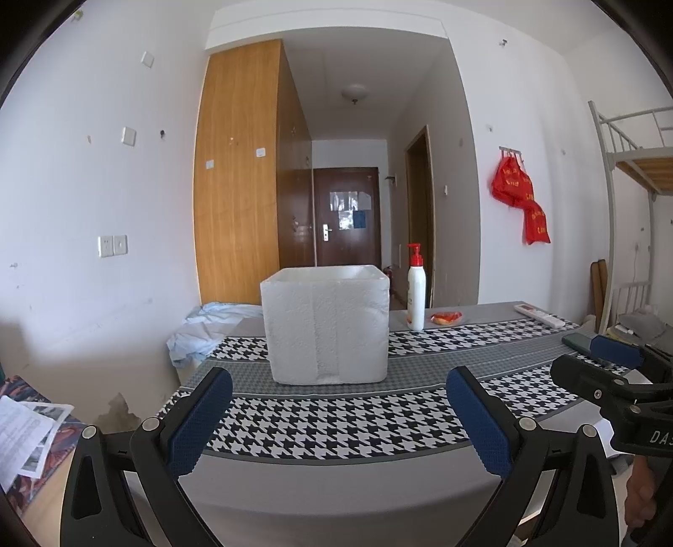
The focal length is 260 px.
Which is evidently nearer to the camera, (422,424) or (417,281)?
(422,424)

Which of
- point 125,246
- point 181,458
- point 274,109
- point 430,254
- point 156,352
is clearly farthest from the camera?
point 430,254

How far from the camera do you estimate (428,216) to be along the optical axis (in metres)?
2.572

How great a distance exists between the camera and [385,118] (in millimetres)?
2880

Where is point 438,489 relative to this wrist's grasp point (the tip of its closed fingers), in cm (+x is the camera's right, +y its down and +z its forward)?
(9.5, 15.0, 4.7)

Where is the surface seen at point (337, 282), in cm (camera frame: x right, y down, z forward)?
(0.0, -1.3, 34.6)

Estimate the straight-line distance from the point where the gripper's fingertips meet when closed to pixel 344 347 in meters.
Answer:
0.239

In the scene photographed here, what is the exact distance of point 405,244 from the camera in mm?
3254

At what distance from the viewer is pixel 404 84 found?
1969 millimetres

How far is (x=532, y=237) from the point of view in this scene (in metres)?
1.353

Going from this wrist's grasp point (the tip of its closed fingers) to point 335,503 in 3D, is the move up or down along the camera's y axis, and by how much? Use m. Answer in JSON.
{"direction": "down", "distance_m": 0.155}

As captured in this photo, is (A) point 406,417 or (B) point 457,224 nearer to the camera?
(A) point 406,417

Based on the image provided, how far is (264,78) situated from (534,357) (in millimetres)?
2054

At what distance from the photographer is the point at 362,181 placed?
3.851 meters

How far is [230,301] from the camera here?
163.0cm

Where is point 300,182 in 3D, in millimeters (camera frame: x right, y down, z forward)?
(-397, -1166, 2559)

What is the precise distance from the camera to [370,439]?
26.1cm

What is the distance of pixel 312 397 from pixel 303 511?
19.0 cm

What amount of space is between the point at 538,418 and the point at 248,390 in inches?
16.66

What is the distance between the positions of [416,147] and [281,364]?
2895 millimetres

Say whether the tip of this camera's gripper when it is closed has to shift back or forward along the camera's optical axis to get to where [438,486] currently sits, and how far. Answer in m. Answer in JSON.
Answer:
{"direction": "forward", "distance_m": 0.051}

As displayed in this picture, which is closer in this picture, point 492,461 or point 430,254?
point 492,461

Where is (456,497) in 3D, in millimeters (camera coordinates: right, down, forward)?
(109, 188, 163)

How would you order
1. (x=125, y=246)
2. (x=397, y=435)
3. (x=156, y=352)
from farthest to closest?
(x=156, y=352), (x=125, y=246), (x=397, y=435)

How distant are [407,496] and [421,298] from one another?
44.4cm

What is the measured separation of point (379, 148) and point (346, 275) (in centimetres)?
403.6

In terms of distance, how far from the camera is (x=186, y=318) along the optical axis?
4.630 feet
